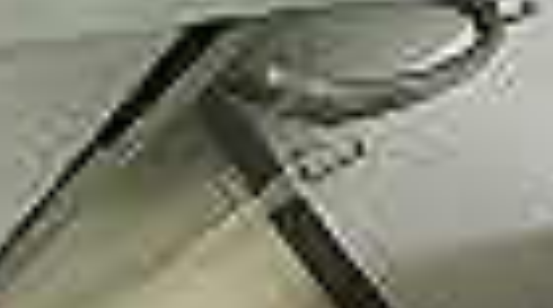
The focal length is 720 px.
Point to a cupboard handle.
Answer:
(383, 82)

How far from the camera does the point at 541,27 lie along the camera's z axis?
132.5cm

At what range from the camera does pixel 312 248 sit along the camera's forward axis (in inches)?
64.14

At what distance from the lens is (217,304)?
1434 millimetres

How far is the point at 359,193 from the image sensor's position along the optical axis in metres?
1.552

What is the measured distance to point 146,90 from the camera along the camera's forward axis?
416 millimetres
